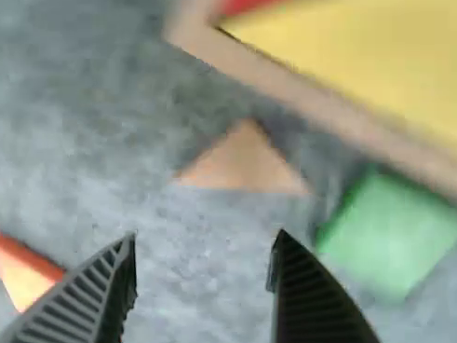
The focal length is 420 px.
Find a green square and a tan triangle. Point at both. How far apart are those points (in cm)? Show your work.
Green square: at (386, 231), depth: about 14.0 cm
Tan triangle: at (242, 160), depth: about 14.6 cm
Gap across the image: about 5.3 cm
Depth gap = 14.6 - 14.0 = 0.6 cm
Straight-line distance = sqrt(gap across the image^2 + depth gap^2) = sqrt(5.3^2 + 0.6^2) = 5.3 cm
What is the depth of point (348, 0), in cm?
11.8
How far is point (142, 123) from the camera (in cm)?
14.9
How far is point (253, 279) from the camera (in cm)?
16.5
